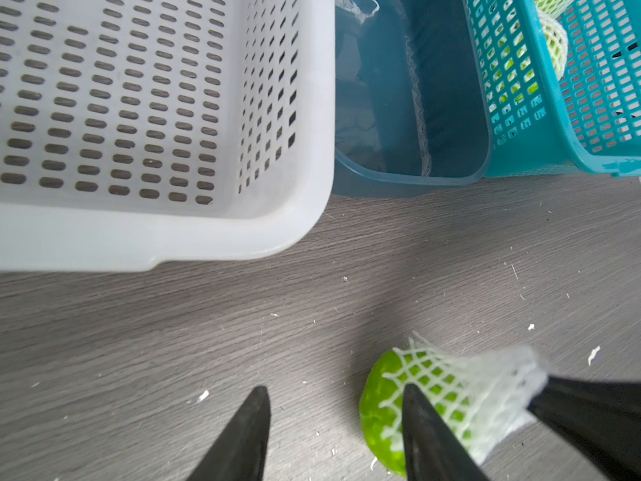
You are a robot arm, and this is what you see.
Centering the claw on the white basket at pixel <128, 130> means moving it 130 millimetres left and 67 millimetres up.
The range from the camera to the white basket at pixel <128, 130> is 182 millimetres.
